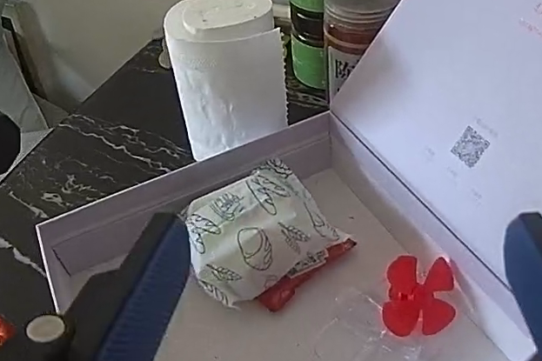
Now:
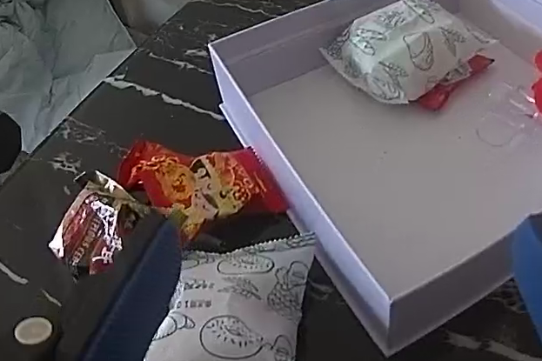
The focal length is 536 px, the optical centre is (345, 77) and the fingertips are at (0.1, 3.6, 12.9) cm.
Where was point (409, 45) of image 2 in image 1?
[242, 244]
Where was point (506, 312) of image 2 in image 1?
out of view
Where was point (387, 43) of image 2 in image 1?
[219, 240]
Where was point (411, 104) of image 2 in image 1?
[247, 304]
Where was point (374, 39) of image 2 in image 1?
[207, 232]
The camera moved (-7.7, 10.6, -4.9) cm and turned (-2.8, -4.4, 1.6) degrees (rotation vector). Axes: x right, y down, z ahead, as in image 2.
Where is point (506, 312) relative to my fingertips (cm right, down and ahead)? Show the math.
Match in image 1: out of view, so can't triangulate
Estimated depth ≈ 25.4 cm
Right of the camera ≈ 8.5 cm
Down from the camera ≈ 12.4 cm
Offset = (right, down, depth) - fingertips = (8.5, 12.4, 25.4) - (0.1, 3.6, 12.9) = (8.4, 8.8, 12.5) cm
Between the fingers? no
